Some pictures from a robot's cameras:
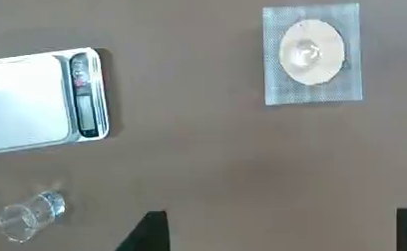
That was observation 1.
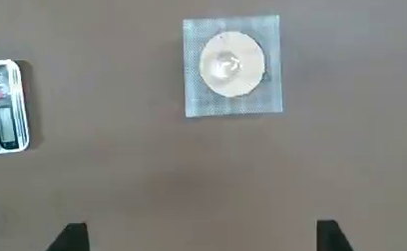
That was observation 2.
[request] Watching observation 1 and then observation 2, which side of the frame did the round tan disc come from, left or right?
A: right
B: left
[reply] A
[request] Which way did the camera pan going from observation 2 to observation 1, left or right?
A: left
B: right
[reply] A
